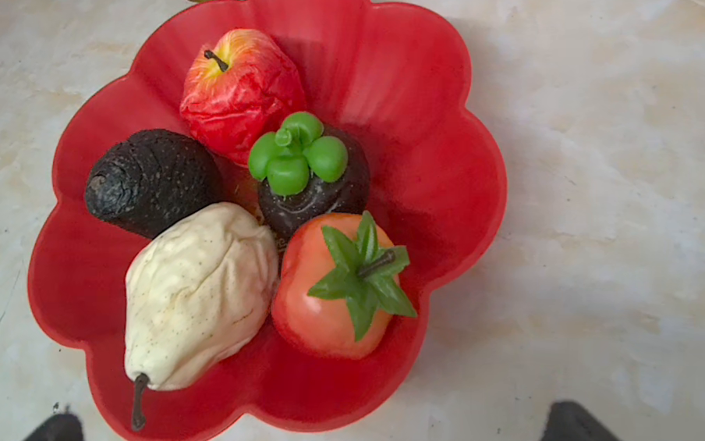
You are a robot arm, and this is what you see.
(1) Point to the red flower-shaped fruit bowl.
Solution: (419, 143)
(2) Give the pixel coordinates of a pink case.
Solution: I can't answer that: there isn't a pink case in the photo.
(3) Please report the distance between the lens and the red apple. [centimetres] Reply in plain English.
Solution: Seen from the camera, the red apple lies at a depth of 26.9 cm.
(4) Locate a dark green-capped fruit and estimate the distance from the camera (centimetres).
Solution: (310, 176), 25.6 cm
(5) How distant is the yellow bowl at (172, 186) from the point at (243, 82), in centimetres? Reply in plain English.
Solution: I can't answer that: there isn't a yellow bowl in the photo.
